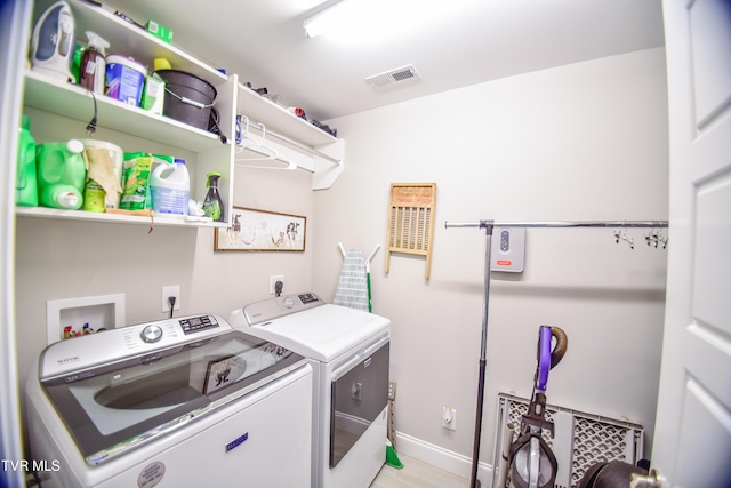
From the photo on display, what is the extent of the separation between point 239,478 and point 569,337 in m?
1.72

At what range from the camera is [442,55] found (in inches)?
58.9

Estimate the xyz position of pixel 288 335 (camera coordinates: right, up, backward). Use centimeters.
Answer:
(-38, -45, -133)

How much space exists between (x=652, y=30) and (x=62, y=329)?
2912mm

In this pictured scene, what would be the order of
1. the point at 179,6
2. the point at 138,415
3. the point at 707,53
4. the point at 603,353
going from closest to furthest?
the point at 707,53 < the point at 138,415 < the point at 179,6 < the point at 603,353

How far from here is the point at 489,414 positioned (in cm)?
170

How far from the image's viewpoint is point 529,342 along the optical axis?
1.62m

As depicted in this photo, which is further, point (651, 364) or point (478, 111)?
point (478, 111)

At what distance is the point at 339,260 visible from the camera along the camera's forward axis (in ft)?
7.48

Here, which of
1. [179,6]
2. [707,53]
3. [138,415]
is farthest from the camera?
[179,6]

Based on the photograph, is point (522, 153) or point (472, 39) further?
point (522, 153)

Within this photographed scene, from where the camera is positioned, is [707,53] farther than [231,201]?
No

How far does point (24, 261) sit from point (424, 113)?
2197 mm

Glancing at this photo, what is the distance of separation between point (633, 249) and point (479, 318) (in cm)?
87

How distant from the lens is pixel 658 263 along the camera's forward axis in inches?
53.5

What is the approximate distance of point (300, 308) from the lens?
1791 millimetres

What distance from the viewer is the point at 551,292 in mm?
1575

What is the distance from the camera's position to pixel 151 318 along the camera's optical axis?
4.52 feet

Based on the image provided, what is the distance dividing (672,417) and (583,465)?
1107mm

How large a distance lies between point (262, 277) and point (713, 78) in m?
2.12

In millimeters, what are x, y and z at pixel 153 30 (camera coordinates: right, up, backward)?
(-864, 871, -1098)

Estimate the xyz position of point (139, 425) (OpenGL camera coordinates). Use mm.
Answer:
(-610, -491, -729)

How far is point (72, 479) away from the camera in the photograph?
0.60 m
